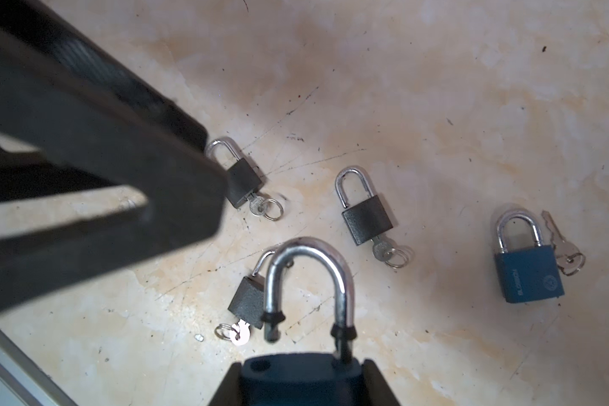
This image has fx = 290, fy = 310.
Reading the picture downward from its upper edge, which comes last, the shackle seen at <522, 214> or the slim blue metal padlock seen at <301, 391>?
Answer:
the slim blue metal padlock
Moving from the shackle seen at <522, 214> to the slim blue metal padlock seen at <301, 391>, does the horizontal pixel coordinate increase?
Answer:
no
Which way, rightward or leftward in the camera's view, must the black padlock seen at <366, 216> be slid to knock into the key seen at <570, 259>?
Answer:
rightward
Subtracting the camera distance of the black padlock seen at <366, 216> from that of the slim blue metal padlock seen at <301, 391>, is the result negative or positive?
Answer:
negative
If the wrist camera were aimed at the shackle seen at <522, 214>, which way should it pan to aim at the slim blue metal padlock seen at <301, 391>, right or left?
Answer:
left
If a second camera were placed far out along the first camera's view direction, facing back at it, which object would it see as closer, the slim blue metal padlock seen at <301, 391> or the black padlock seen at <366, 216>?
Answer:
the black padlock
